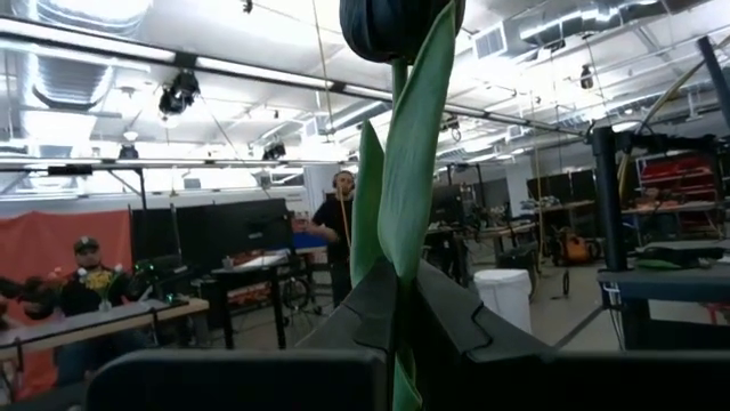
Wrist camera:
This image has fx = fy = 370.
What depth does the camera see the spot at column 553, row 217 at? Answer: 5.30 metres.
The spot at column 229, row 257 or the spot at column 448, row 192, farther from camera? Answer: The spot at column 448, row 192.
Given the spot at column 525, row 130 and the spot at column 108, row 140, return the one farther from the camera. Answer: The spot at column 525, row 130.
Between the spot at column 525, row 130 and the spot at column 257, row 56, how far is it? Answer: 3.92 metres.
